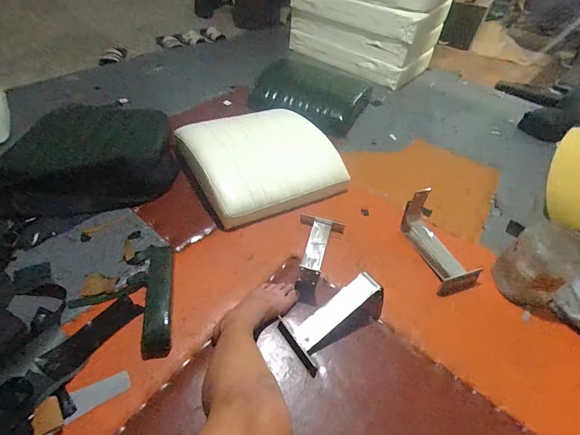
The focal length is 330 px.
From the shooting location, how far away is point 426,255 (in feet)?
3.314

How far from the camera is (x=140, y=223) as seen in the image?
1.005 m

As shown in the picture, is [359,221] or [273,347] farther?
[359,221]

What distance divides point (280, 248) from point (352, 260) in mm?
222

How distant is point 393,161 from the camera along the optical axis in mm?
1287

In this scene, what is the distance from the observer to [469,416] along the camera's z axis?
72.2 cm

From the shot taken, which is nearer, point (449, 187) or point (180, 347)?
point (180, 347)

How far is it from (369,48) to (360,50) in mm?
73

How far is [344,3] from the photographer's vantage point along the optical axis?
1961 mm

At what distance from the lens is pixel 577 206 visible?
3.786 ft

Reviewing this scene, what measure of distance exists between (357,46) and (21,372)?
218.9 centimetres

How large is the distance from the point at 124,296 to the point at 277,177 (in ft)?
1.884

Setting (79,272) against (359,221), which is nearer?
(79,272)

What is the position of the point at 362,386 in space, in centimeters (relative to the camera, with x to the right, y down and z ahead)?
(16.3, 38.2, 73.9)

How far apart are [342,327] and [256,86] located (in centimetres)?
124.1

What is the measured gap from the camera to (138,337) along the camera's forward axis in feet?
2.494

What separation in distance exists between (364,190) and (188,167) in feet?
2.179

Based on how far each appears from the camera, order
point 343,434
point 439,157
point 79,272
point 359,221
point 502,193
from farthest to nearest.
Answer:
point 502,193
point 439,157
point 359,221
point 79,272
point 343,434

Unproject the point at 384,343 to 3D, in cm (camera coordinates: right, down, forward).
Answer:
(23.5, 31.4, 81.7)

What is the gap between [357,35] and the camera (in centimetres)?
201.6

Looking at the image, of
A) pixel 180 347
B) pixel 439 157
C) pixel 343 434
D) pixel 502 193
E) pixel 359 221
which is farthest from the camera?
pixel 502 193

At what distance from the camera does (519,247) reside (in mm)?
911

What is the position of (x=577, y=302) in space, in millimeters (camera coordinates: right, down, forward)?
(794, 234, 903)
